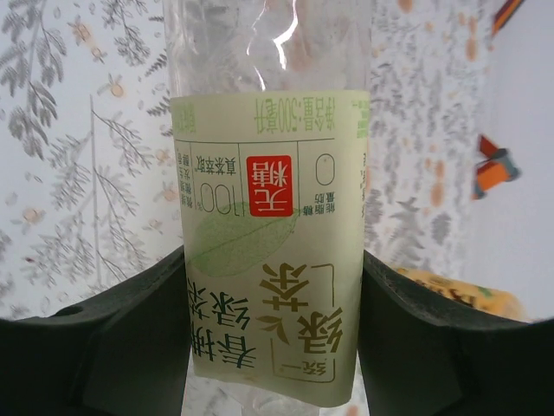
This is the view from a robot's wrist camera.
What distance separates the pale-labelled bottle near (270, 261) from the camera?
around 3.8in
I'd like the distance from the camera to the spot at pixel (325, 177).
around 3.6in
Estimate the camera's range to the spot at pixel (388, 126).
around 18.0in
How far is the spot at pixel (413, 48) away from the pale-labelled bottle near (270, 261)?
around 19.4in
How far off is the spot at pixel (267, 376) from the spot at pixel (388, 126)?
around 16.3in
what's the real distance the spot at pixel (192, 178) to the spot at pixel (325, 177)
around 1.5in
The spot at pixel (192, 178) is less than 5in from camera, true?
yes
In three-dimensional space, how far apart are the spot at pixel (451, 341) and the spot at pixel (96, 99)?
around 10.6in
